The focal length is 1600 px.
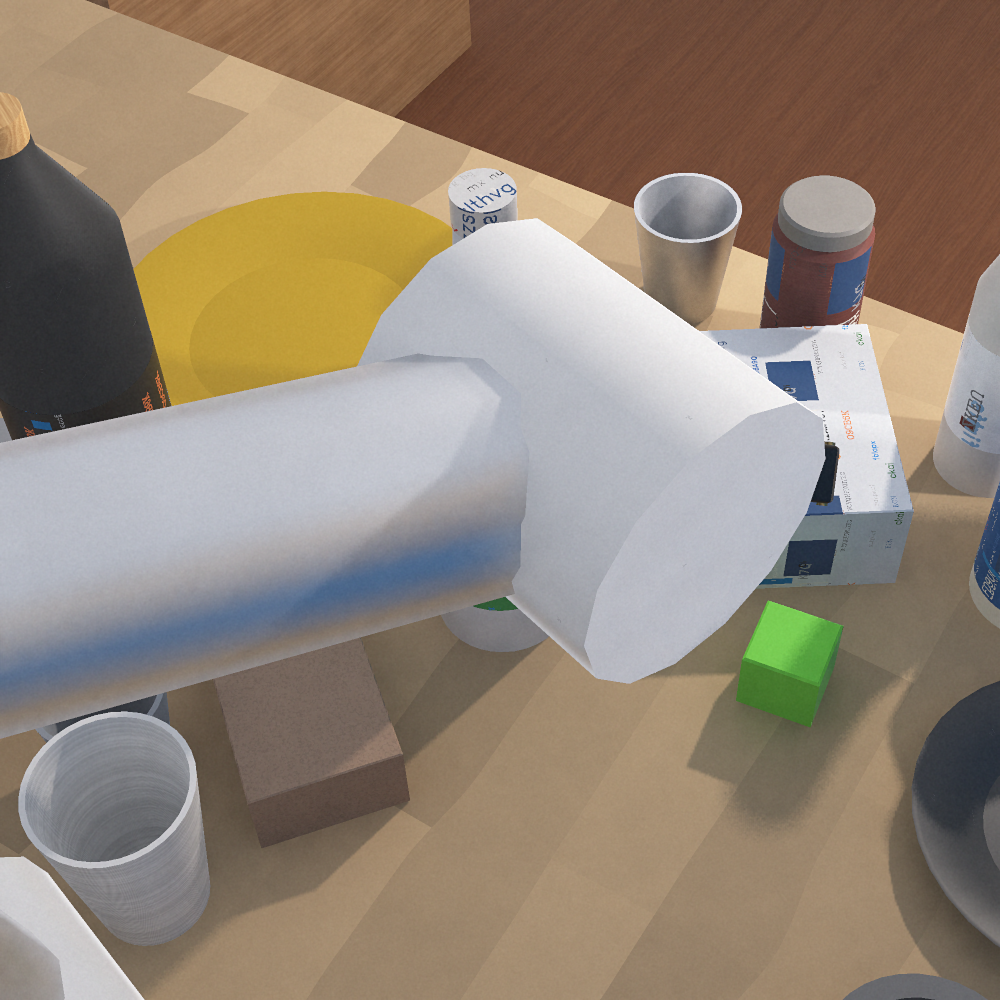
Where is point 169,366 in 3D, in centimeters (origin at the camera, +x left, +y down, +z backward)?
(21.7, -8.8, -104.9)

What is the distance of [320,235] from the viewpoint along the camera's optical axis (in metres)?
1.126

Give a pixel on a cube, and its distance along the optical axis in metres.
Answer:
(788, 663), 0.844 metres

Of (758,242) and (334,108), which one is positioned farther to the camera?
(758,242)

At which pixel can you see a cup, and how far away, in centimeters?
[684,262], 101.7 centimeters

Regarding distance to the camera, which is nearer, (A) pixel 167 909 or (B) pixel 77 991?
(B) pixel 77 991

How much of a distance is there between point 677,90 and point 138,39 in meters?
1.621

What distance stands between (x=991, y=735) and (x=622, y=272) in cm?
42.1

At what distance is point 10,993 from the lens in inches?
19.86

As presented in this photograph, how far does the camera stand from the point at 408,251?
3.643 feet

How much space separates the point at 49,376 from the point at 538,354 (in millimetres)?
460

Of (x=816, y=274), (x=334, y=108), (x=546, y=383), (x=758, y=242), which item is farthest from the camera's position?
(x=758, y=242)

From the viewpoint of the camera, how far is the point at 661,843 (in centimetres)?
82.6

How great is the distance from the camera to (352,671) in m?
0.843

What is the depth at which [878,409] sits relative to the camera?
0.925m

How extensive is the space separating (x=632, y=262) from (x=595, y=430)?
73.7cm

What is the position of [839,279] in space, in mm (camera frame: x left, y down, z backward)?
(-204, -132, -959)

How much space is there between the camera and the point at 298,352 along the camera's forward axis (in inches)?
41.72

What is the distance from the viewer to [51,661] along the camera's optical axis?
35.9 cm
